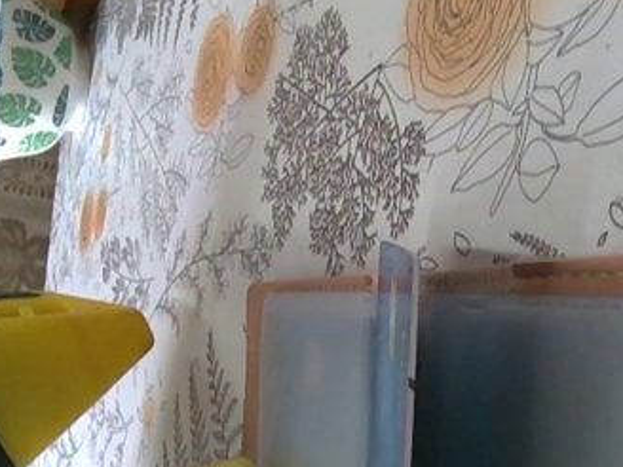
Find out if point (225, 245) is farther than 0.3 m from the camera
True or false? False.
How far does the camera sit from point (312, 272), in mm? About 179 mm.
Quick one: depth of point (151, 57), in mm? About 355 mm.
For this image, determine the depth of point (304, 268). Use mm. About 183 mm.
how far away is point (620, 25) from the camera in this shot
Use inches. About 4.1 in.
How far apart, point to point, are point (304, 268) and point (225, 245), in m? About 0.059 m.
